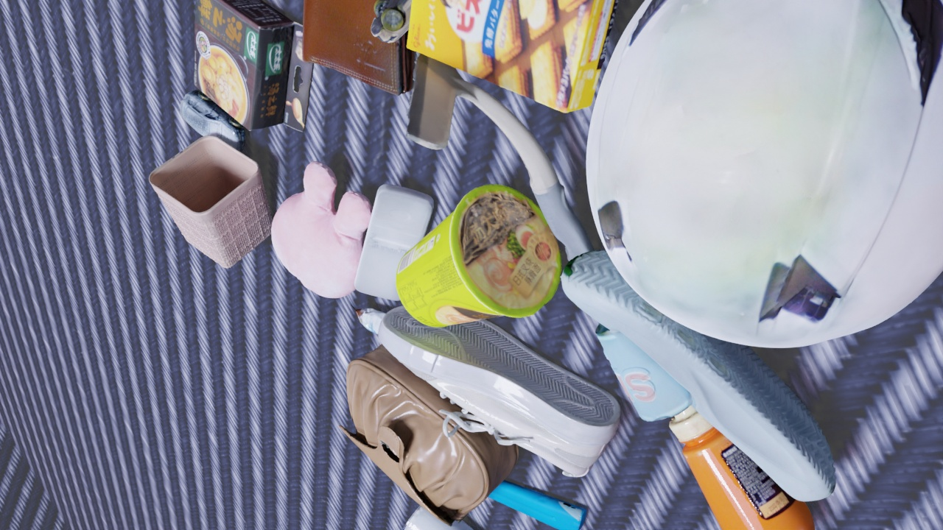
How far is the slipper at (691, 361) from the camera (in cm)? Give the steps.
Edge pixels: (576, 258), (834, 488)
Actual span parallel to the image plane: about 25.4 cm
Span in the image = sqrt((834 - 576)^2 + (488 - 258)^2) = 346 px
Focal length: about 680 px
Distance from the camera = focal length * actual span / span in the image = 680 * 25.4 / 346 = 49.9 cm
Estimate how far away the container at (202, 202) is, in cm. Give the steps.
Edge pixels: (183, 149), (253, 249)
Actual span parallel to the image plane: about 13.7 cm
Span in the image = sqrt((253 - 183)^2 + (249 - 149)^2) = 122 px
Distance from the camera = focal length * actual span / span in the image = 680 * 13.7 / 122 = 76.4 cm
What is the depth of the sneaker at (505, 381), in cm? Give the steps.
Edge pixels: (362, 310), (601, 451)
Actual span parallel to the image plane: about 26.4 cm
Span in the image = sqrt((601 - 362)^2 + (451 - 310)^2) = 277 px
Distance from the camera = focal length * actual span / span in the image = 680 * 26.4 / 277 = 64.8 cm
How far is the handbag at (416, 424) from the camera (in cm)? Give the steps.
Edge pixels: (349, 363), (504, 480)
Actual span parallel to the image plane: about 20.9 cm
Span in the image = sqrt((504 - 349)^2 + (480 - 363)^2) = 194 px
Distance from the camera = focal length * actual span / span in the image = 680 * 20.9 / 194 = 73.3 cm
